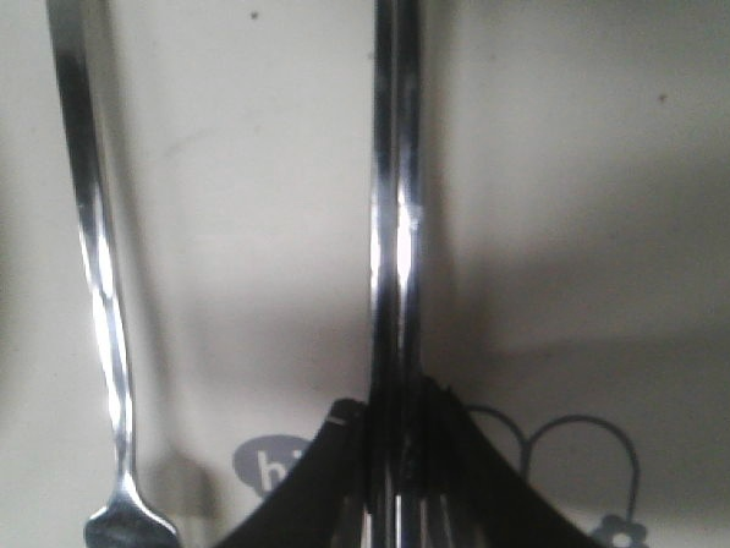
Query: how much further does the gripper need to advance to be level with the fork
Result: 7 mm
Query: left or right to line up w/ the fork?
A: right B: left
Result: B
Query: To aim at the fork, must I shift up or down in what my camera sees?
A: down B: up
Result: A
